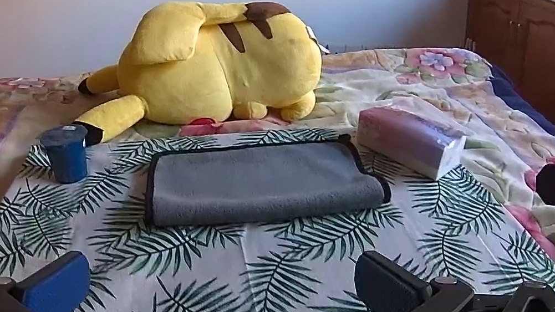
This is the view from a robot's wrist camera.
If the yellow plush toy at (222, 69) is struck on the side facing away from the pink tissue pack at (410, 144), which way does it get knocked from the camera's view, right or left?
right
If your eyes travel up the frame, which of the yellow plush toy at (222, 69) or the small blue cup at (65, 152) is the final one they meet?
the yellow plush toy
If this photo were printed on clear film and viewed from the back, would the yellow plush toy at (222, 69) be on the right or left of the small blue cup at (65, 152)?
left
